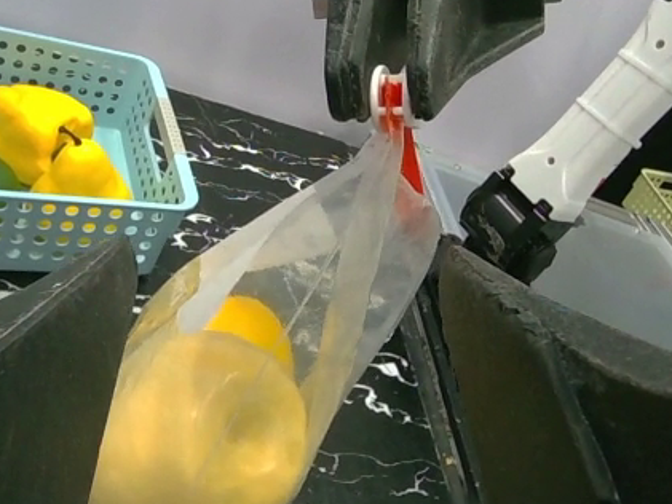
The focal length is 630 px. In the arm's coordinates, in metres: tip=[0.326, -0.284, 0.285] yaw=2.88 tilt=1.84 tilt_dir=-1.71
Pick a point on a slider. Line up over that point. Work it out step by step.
Slider: pixel (387, 96)
Spot straight below the gripper: below the picture
Offset right in the picture ≈ 0.005 m
Offset up in the picture ≈ 0.010 m
Picture right, in the arm's axes = (cos(yaw), sin(yaw)) = (cos(2.88), sin(2.88)) = (-0.966, 0.259)
Picture up, in the arm's axes = (-sin(yaw), cos(yaw)) = (-0.259, -0.966)
Move = offset right × picture right + offset up × picture up = 0.005 × (-0.966, 0.259) + 0.010 × (-0.259, -0.966) = (-0.007, -0.008) m
Goal = tip + move = (0.326, -0.284) + (-0.007, -0.008) = (0.319, -0.292) m
Length of the move = √((-0.007)² + (-0.008)²) = 0.011 m
Lined up to begin with (within 0.02 m)? 0.011 < 0.02, so yes
